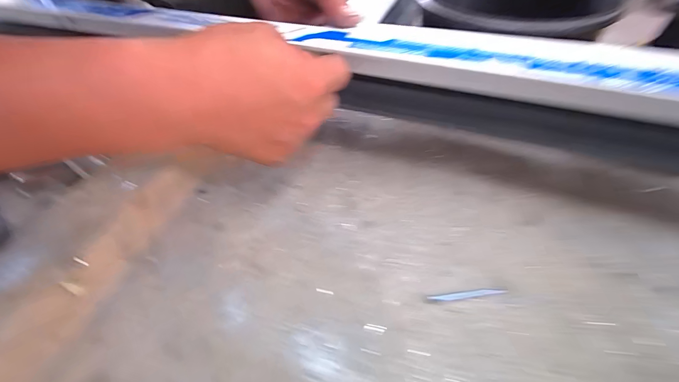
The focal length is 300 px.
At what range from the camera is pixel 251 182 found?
29.6 cm

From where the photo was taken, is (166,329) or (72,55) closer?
(72,55)

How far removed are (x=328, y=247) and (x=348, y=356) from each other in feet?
0.26

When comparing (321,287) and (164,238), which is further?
(164,238)

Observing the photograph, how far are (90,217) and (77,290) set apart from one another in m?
0.05

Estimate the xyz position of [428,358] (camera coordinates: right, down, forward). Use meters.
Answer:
(0.055, 0.104, 0.186)

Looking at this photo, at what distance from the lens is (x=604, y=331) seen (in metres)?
0.19

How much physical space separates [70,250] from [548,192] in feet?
1.21

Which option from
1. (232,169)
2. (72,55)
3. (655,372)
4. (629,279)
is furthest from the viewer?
(232,169)

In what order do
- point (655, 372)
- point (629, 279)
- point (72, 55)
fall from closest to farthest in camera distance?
point (72, 55), point (655, 372), point (629, 279)

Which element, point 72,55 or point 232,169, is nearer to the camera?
point 72,55

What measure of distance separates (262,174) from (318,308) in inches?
5.94

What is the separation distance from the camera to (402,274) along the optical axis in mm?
222

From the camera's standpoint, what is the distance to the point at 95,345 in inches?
7.85

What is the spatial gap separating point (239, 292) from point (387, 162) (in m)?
0.18

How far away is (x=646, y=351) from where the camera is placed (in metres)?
0.18

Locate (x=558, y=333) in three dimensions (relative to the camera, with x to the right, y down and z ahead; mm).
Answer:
(140, 91, 192)

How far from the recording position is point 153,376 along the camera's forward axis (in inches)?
7.48

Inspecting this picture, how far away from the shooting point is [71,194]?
0.764 ft

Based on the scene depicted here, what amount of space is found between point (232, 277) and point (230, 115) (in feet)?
0.41

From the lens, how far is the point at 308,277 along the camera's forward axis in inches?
8.92

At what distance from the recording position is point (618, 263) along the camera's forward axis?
8.31 inches

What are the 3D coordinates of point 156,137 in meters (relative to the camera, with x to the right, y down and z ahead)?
(-0.103, -0.030, 0.169)
